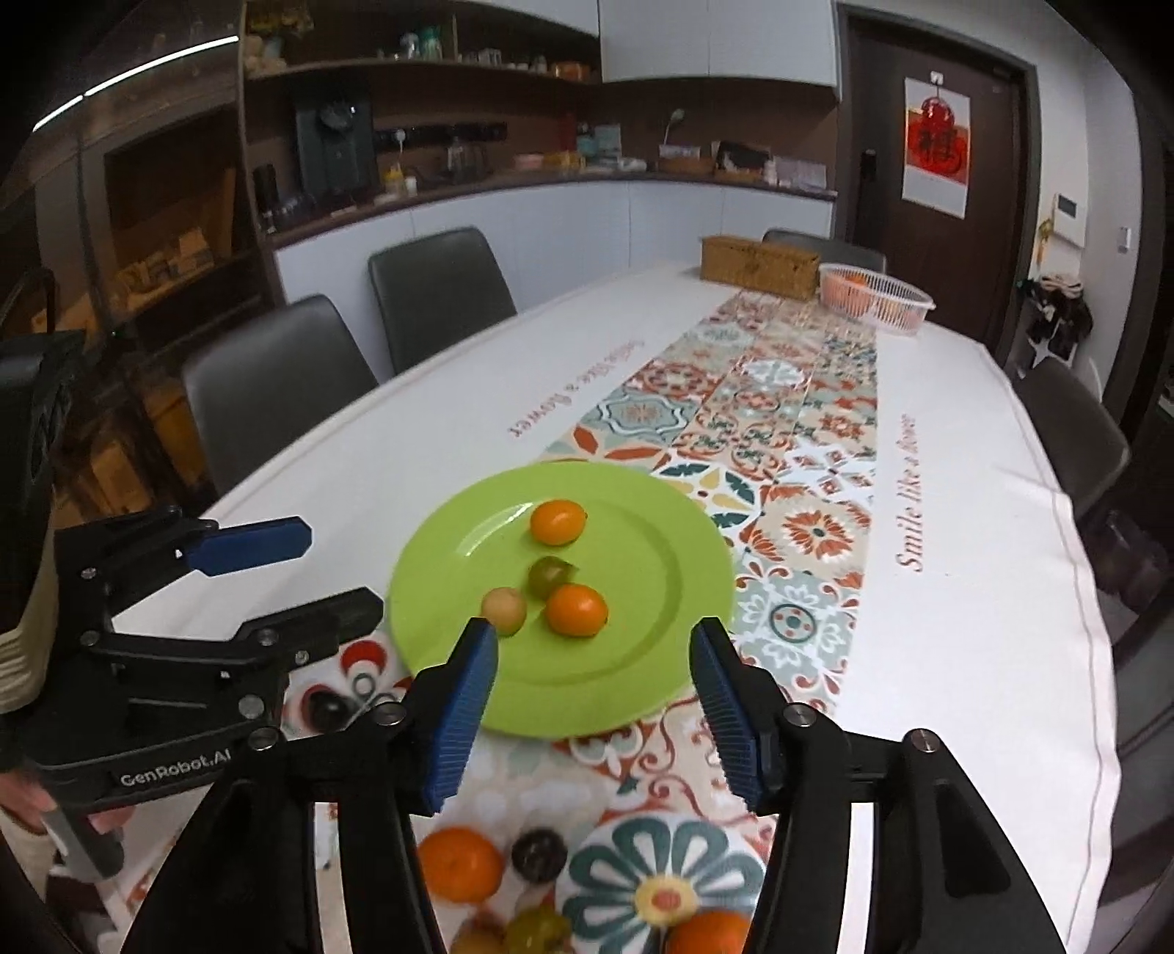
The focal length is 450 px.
The oval orange fruit @ <577, 610> reaches the green plate @ <650, 551> after moving, by the camera's directions, 4.8 centimetres right, 2.7 centimetres up and 6.1 centimetres forward.
Relative to the green fruit @ <548, 574>, the green plate @ <650, 551> is, in the camera's directions, 6.6 centimetres right, 1.0 centimetres up and 3.7 centimetres forward.
From the round orange @ <556, 521>, the spot where the oval orange fruit @ <577, 610> is lies, in the camera's frame, 1.6 centimetres right, 4.7 centimetres down and 5.6 centimetres back.
